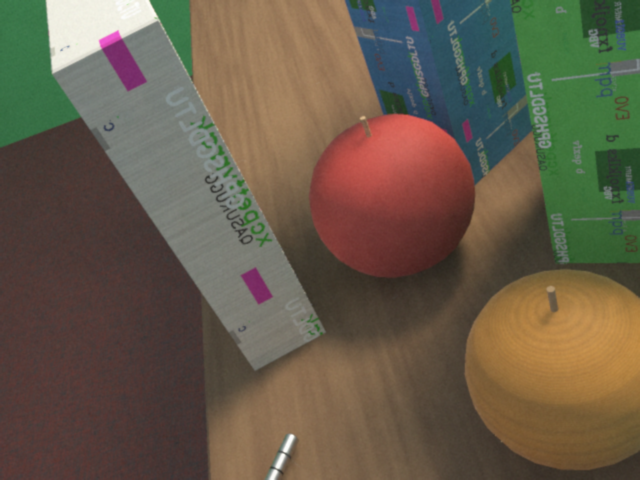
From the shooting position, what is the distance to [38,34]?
2.45 meters

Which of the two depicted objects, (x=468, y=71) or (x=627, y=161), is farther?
(x=468, y=71)

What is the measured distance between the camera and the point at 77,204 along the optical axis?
2.18 m

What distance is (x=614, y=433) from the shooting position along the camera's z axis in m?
0.21

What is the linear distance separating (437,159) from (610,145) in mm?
72

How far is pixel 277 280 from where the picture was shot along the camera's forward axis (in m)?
0.31

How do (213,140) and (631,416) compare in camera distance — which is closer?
(631,416)

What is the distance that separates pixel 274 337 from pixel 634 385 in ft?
0.55

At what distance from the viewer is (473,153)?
1.206 feet

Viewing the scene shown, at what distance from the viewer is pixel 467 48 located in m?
0.34

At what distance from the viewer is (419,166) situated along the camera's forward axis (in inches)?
11.82

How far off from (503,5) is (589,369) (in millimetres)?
206

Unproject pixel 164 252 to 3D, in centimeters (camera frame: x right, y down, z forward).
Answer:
(-41.7, 3.4, 182.7)

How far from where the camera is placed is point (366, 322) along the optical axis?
335mm

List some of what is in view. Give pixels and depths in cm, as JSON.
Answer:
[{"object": "box", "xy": [179, 168], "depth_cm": 26.2}]

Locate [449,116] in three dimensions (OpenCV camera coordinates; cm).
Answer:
(6.6, -6.3, 34.5)

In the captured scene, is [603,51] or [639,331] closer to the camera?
[639,331]

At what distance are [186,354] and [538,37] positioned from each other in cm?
136.9
